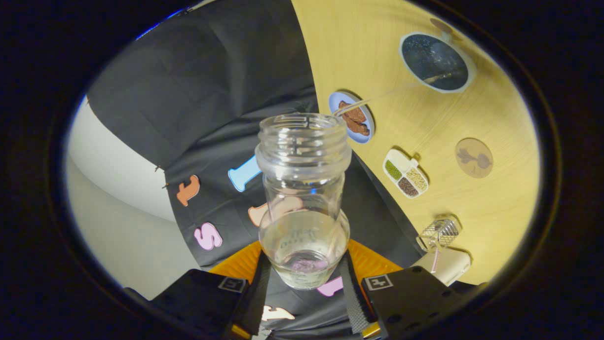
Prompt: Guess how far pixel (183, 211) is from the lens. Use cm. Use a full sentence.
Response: Pixel (183, 211) appears at a camera distance of 100.9 centimetres.

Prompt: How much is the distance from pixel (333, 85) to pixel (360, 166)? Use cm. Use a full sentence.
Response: In the real scene, pixel (333, 85) and pixel (360, 166) are separated by 44.4 centimetres, point to point.

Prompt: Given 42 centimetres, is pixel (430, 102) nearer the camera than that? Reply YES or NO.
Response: YES

